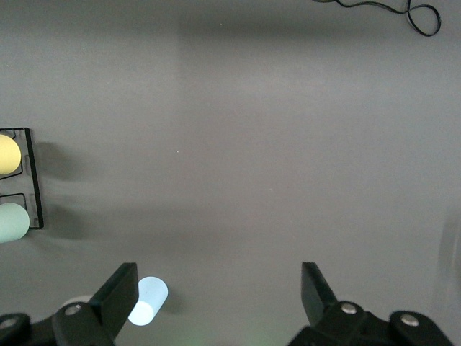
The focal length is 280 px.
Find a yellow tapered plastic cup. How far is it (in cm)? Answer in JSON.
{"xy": [10, 151], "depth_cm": 52.8}
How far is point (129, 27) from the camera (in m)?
0.552
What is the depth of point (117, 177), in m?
0.609
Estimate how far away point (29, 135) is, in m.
0.593
